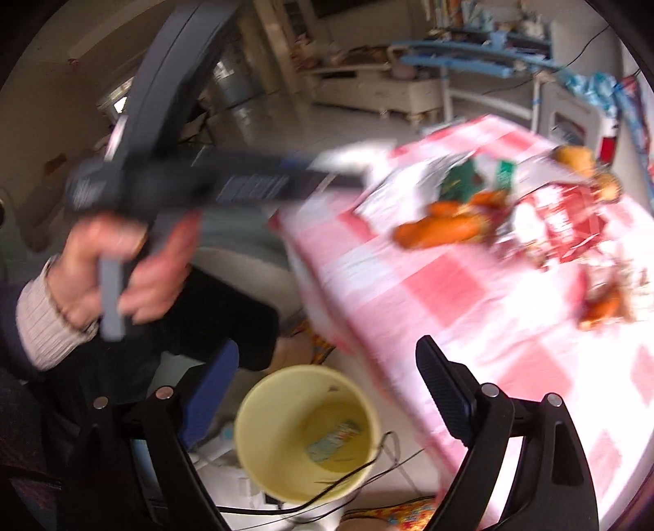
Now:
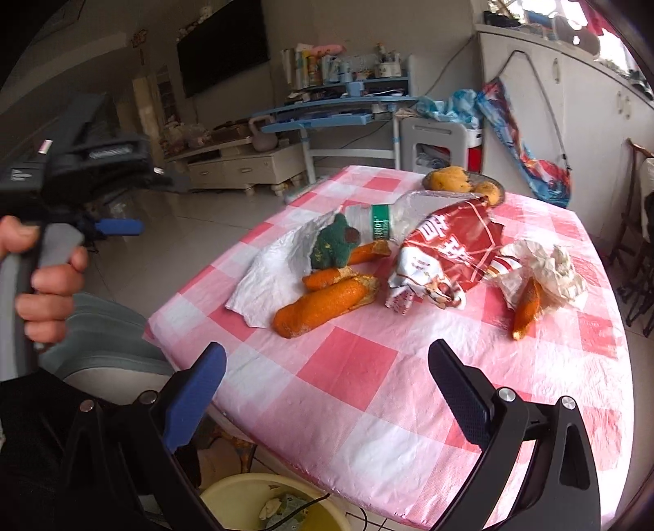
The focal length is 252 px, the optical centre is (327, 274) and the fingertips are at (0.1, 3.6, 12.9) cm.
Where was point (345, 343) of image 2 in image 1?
[449, 269]
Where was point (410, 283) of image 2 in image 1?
[514, 237]
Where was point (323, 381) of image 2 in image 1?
[422, 293]
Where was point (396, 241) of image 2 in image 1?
[513, 197]
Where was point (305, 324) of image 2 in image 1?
[421, 242]
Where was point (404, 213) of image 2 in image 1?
[527, 176]
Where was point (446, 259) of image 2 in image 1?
[551, 228]
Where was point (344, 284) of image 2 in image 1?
[461, 220]
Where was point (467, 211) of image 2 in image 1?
[575, 194]
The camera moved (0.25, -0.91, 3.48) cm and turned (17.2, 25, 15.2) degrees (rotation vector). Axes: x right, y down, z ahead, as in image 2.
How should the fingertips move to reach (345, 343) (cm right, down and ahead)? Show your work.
Match in image 1: (449, 269)
Lens distortion: too large to triangulate
Estimated depth ≈ 18.9 cm
Right of the camera ≈ 1.4 cm
Down from the camera ≈ 5.4 cm
Offset = (right, down, depth) − fingertips = (1.4, 5.4, 18.9) − (0.1, 3.6, 12.9) = (1.3, 1.8, 6.0) cm
Between the fingers? no
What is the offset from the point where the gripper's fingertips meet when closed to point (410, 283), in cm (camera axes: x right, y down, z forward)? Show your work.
Match in image 1: (514, 237)
Lens distortion: too large to triangulate
Estimated depth ≈ 17.2 cm
Right of the camera ≈ 5.9 cm
Down from the camera ≈ 0.7 cm
Offset = (right, down, depth) − fingertips = (5.9, 0.7, 17.2) − (0.1, 3.6, 12.9) = (5.8, -2.9, 4.3) cm
Between the fingers? no
